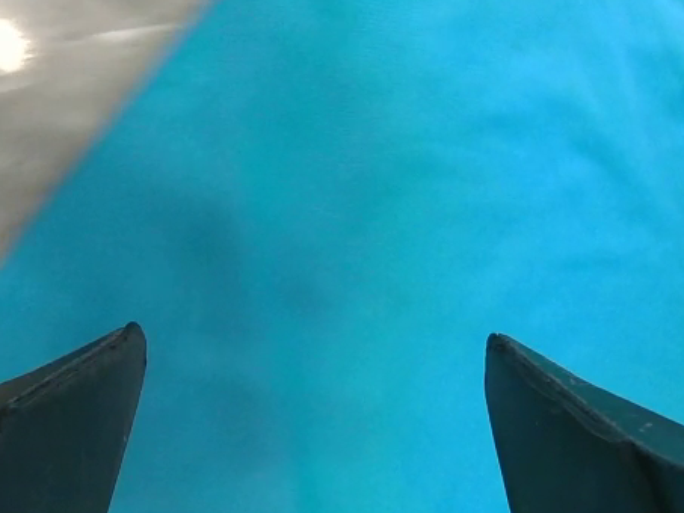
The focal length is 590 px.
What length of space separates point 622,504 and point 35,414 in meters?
0.090

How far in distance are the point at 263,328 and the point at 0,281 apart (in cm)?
9.3

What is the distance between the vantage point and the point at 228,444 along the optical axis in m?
0.234

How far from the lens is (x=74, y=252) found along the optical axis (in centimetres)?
19.0

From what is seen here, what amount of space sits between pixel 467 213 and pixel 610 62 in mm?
117

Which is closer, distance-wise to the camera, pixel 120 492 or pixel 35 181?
pixel 35 181

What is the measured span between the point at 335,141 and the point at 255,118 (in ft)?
0.112

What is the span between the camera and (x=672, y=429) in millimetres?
87

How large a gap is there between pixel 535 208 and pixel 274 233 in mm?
142

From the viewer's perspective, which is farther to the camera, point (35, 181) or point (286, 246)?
point (286, 246)

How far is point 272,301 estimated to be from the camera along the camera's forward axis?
231 mm

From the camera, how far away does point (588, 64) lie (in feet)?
0.970

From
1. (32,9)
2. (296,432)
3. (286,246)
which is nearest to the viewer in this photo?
(32,9)

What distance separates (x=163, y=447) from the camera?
0.219m

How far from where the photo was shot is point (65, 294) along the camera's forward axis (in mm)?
191

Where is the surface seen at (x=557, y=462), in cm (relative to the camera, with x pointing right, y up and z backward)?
(3.6, -3.5, -9.9)

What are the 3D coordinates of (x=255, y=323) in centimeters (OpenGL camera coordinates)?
(-3.4, -2.6, -23.0)

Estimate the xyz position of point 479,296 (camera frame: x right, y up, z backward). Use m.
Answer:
(0.067, -0.020, -0.290)

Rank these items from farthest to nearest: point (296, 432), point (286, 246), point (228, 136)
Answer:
point (296, 432), point (286, 246), point (228, 136)

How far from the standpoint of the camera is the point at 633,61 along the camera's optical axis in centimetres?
31.3

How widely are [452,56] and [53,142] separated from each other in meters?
0.160

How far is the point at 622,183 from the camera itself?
33.0cm

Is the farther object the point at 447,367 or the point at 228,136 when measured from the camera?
the point at 447,367
